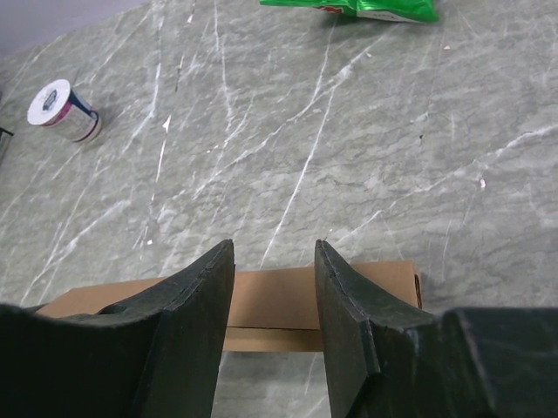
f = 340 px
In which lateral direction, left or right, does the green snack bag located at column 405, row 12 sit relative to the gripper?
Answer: right
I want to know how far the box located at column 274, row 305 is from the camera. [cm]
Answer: 16.1
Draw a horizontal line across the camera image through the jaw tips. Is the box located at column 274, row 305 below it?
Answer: yes
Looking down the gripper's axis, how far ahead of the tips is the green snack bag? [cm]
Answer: 28.4
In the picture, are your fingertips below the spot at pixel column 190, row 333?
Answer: no
